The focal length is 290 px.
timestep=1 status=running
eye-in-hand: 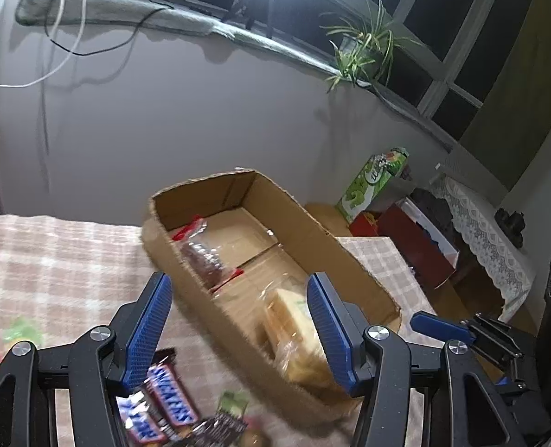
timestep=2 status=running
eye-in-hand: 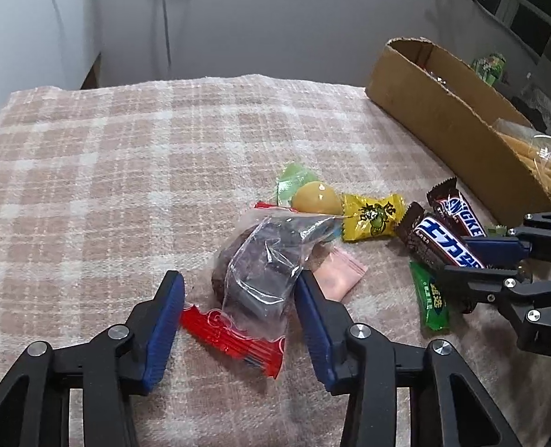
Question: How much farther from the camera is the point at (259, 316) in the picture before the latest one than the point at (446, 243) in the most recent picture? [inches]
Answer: 5.1 inches

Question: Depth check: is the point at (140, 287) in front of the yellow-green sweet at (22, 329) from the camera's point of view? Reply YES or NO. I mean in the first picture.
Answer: NO

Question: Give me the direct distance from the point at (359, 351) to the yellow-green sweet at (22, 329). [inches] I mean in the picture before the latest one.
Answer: about 9.1 inches

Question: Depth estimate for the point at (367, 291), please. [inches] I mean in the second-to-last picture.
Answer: about 12.3 inches

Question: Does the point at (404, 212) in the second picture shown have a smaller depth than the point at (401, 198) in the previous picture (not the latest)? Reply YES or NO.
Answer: YES

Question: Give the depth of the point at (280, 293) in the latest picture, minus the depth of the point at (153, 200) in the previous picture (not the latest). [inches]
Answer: -5.3 inches

